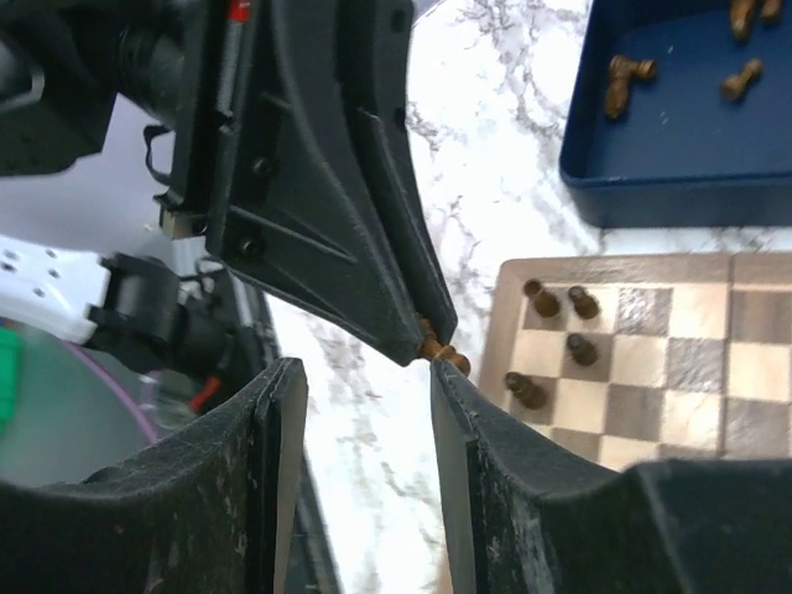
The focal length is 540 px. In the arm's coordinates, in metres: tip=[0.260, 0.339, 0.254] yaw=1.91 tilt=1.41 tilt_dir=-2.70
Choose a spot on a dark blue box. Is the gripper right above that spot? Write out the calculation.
Dark blue box: at (708, 182)
Going straight down, the gripper lands at: (575, 491)
Error right in the image ≈ 0.116 m
Error up in the image ≈ 0.150 m
Image right, in the arm's axes = (cos(yaw), sin(yaw)) = (cos(1.91), sin(1.91)) = (-0.333, 0.943)
Image up, in the arm's axes = (-sin(yaw), cos(yaw)) = (-0.943, -0.333)
Move = error right × image right + error up × image up = 0.116 × (-0.333, 0.943) + 0.150 × (-0.943, -0.333) = (-0.180, 0.059) m
Goal = tip + move = (0.260, 0.339) + (-0.180, 0.059) = (0.080, 0.398) m
Distance to move = √((-0.180)² + 0.059²) = 0.189 m
Lined up (within 0.02 m)? 0.189 ≥ 0.02, so no
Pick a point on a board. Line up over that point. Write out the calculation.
Board: at (748, 347)
Going straight down, the gripper lands at: (575, 491)
Error right in the image ≈ 0.110 m
Error up in the image ≈ 0.061 m
Image right, in the arm's axes = (cos(yaw), sin(yaw)) = (cos(1.91), sin(1.91)) = (-0.333, 0.943)
Image up, in the arm's axes = (-sin(yaw), cos(yaw)) = (-0.943, -0.333)
Move = error right × image right + error up × image up = 0.110 × (-0.333, 0.943) + 0.061 × (-0.943, -0.333) = (-0.094, 0.083) m
Goal = tip + move = (0.260, 0.339) + (-0.094, 0.083) = (0.166, 0.422) m
Distance to move = √((-0.094)² + 0.083²) = 0.125 m
Lined up before moving (within 0.02 m)? 0.125 ≥ 0.02, so no
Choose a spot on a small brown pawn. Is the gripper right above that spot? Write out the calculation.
Small brown pawn: at (581, 347)
Going straight down, the gripper lands at: (575, 491)
Error right in the image ≈ 0.028 m
Error up in the image ≈ 0.072 m
Image right, in the arm's axes = (cos(yaw), sin(yaw)) = (cos(1.91), sin(1.91)) = (-0.333, 0.943)
Image up, in the arm's axes = (-sin(yaw), cos(yaw)) = (-0.943, -0.333)
Move = error right × image right + error up × image up = 0.028 × (-0.333, 0.943) + 0.072 × (-0.943, -0.333) = (-0.077, 0.002) m
Goal = tip + move = (0.260, 0.339) + (-0.077, 0.002) = (0.183, 0.341) m
Distance to move = √((-0.077)² + 0.002²) = 0.077 m
Lined up (within 0.02 m)? 0.077 ≥ 0.02, so no
